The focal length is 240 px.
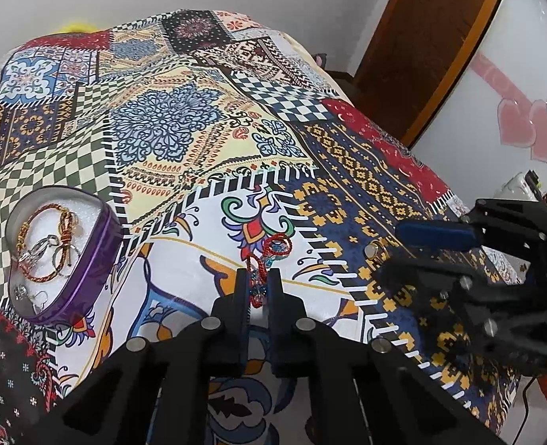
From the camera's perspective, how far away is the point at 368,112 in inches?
67.17

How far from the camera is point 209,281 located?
11.8cm

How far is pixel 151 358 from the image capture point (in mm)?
61

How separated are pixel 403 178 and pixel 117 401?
0.28 m

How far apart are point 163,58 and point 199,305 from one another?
16.98 inches

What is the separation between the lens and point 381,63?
145.7 centimetres

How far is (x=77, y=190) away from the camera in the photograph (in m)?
0.12

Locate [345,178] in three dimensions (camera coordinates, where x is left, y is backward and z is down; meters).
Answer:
(-0.065, -0.213, -0.039)

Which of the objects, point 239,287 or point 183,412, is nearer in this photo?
point 183,412

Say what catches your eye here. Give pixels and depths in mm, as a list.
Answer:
- patchwork bedspread [188, 126]: 203 mm

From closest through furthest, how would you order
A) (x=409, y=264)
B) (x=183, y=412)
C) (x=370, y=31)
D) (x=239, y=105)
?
(x=183, y=412)
(x=409, y=264)
(x=239, y=105)
(x=370, y=31)

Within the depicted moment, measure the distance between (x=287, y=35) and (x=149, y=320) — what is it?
66.5cm

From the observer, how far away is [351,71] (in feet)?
5.84

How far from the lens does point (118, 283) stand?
0.409ft

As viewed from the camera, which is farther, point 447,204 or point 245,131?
point 447,204

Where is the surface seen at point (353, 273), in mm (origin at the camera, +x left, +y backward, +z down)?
(-47, -136, 30)

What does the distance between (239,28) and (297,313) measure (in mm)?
627

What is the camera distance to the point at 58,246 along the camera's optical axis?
0.368 feet
